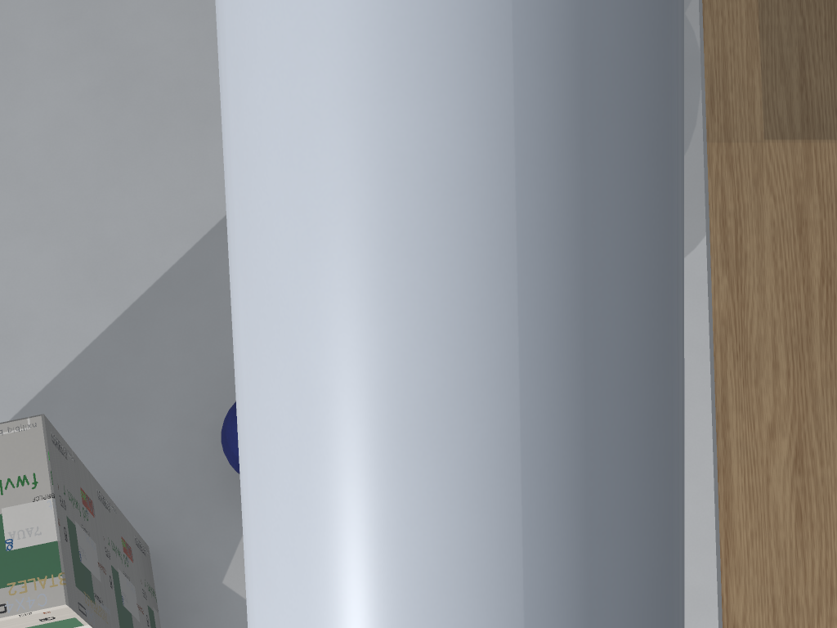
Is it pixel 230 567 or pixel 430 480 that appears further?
pixel 230 567

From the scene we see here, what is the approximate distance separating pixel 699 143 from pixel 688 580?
21.4cm

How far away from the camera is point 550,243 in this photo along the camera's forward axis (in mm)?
283

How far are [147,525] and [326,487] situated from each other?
1.777ft

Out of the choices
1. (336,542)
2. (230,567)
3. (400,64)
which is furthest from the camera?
(230,567)

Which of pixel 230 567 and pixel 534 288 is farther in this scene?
pixel 230 567

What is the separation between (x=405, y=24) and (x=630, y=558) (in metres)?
0.10

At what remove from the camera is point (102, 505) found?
0.72 meters

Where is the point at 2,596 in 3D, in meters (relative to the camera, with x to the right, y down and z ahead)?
(-0.139, 0.095, 0.610)

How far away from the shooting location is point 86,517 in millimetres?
675

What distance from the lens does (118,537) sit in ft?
2.42

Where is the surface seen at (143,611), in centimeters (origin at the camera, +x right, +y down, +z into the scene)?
(-11.6, 12.5, 76.5)

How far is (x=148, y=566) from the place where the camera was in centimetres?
80.4

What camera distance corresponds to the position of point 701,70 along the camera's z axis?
2.922ft

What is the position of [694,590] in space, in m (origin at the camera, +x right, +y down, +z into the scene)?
(0.121, 0.122, 0.800)

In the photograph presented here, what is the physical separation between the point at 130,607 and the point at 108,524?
0.04 m

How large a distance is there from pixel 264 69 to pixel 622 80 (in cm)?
5.7

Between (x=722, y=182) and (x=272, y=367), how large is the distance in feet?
4.29

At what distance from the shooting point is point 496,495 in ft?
0.95

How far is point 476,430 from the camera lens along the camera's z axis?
287 mm

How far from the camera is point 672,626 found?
0.32 m

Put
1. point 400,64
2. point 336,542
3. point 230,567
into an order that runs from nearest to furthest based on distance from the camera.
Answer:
point 400,64 < point 336,542 < point 230,567

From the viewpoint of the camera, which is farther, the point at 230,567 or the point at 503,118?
the point at 230,567
